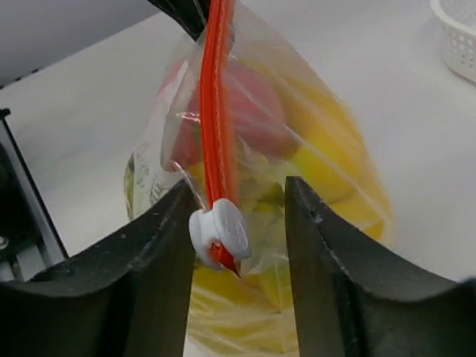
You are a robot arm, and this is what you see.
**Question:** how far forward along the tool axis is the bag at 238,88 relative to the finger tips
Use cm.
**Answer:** 4.3

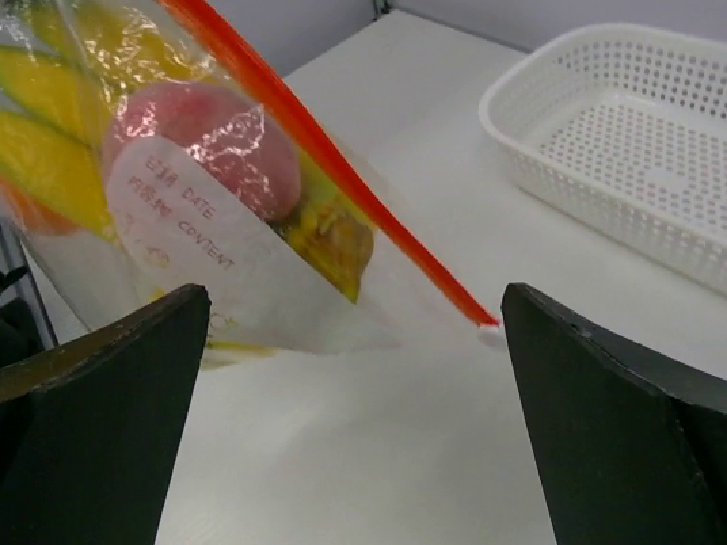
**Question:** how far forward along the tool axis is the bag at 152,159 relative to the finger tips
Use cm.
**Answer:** 5.4

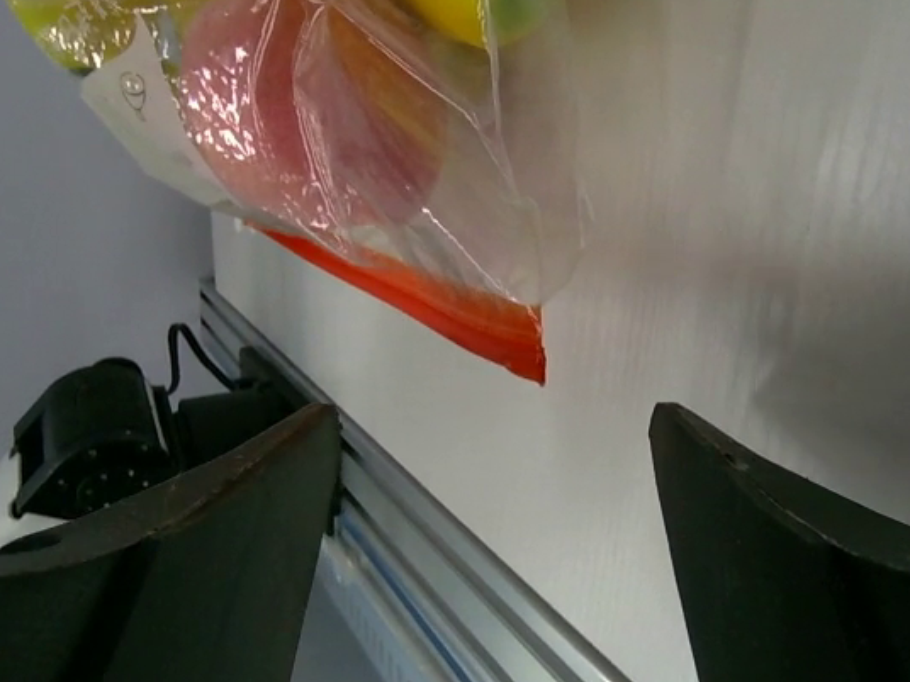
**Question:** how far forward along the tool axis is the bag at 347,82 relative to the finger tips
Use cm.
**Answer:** 6.6

